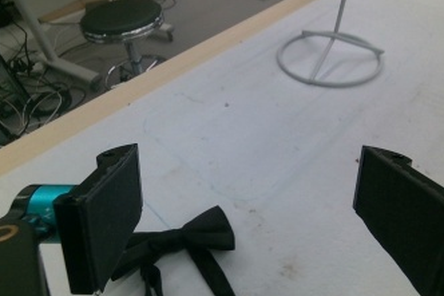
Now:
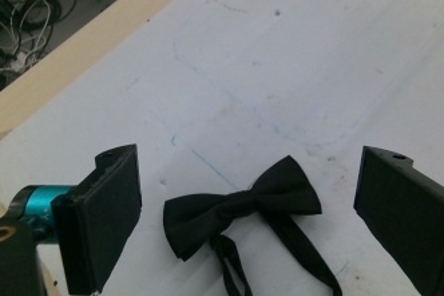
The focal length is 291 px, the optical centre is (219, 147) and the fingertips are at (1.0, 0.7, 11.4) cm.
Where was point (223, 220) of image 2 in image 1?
[153, 251]
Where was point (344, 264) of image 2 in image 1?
out of view
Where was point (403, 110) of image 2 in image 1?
[312, 177]
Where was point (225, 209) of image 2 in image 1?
[156, 242]
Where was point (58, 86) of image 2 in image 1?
[46, 148]
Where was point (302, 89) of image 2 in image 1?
[237, 158]
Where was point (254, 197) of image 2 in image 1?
[182, 234]
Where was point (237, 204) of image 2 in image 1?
[167, 238]
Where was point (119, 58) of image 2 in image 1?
[100, 129]
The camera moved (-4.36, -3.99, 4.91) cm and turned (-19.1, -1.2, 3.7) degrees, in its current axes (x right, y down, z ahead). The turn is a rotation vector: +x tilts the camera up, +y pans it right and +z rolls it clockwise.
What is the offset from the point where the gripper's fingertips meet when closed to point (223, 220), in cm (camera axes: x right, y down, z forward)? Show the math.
In image 1: (153, 251)
Lens distortion: small
Without the rotation = (153, 251) rotated by (19.1, 1.2, -3.7) degrees = (167, 153)
Shift in y = 153 − 220 = -67 px
Pixels from centre = 153 − 147 = 6 px
Depth = (focal length × move down − pixels from centre × move ahead) ÷ shift = (291 × (-3.99) − 6 × 4.91) ÷ (-67) = (-1161.09 − 29.46) ÷ (-67) = -1190.55 ÷ (-67) = 17.8 cm
Right of the camera = (x − centre x) × depth ÷ focal length = (223 − 219) × 17.8 ÷ 291 = 0.2 cm
Down from the camera = (y − centre y) × depth ÷ focal length = (220 − 147) × 17.8 ÷ 291 = 4.5 cm
From the fingertips = (right, down, depth) − fingertips = (0.2, 4.5, 17.8) − (1.0, 0.7, 11.4) = (-0.8, 3.8, 6.4) cm
If I closed now, would that point be between the fingertips? no
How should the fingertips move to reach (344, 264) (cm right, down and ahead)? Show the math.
In image 1: out of view, so can't triangulate
Depth by eye ≈ 17.6 cm
Right of the camera = (x − centre x) × depth ÷ focal length = (344 − 219) × 17.6 ÷ 291 = 7.6 cm
Down from the camera = (y − centre y) × depth ÷ focal length = (264 − 147) × 17.6 ÷ 291 = 7.1 cm
From the fingertips = (right, down, depth) − fingertips = (7.6, 7.1, 17.6) − (1.0, 0.7, 11.4) = (6.6, 6.4, 6.2) cm
If I closed now, would that point be between the fingertips? no
